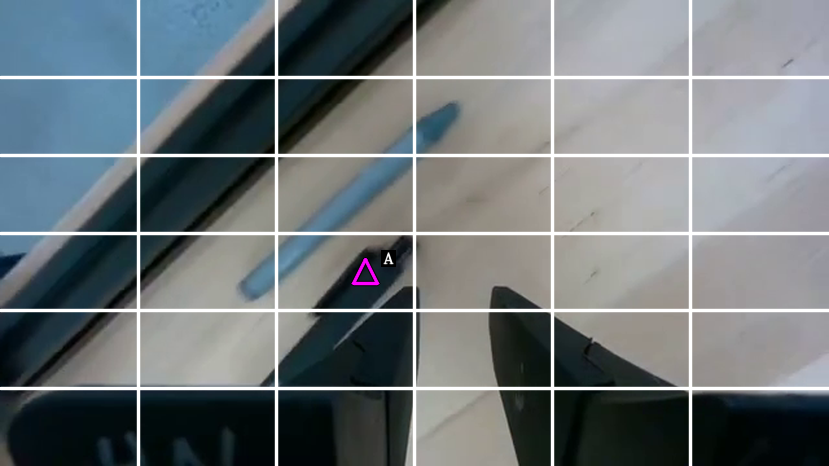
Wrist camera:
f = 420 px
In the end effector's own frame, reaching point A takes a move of 2.6 centimetres left, 0.1 centimetres up and 2.1 centimetres forward.
